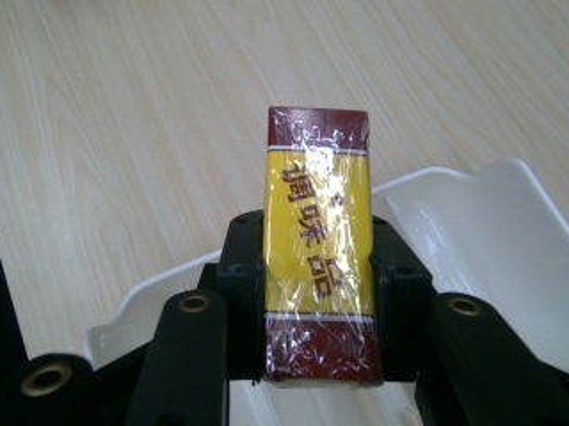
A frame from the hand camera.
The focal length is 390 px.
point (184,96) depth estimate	30.7 centimeters.
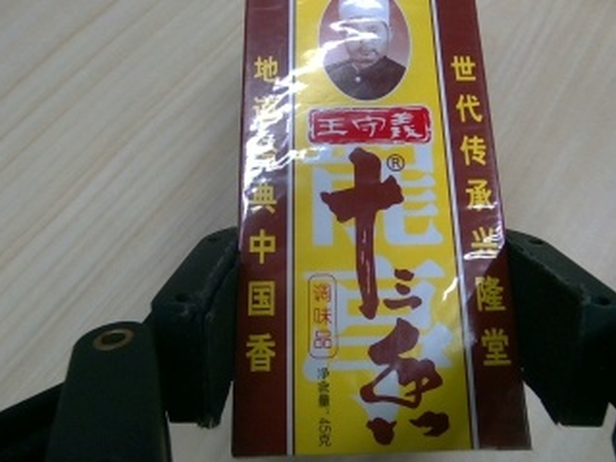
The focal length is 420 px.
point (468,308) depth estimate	7.6 centimeters.
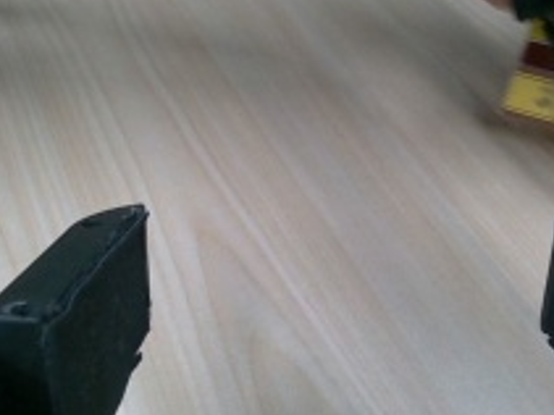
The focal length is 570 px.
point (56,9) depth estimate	25.2 centimeters.
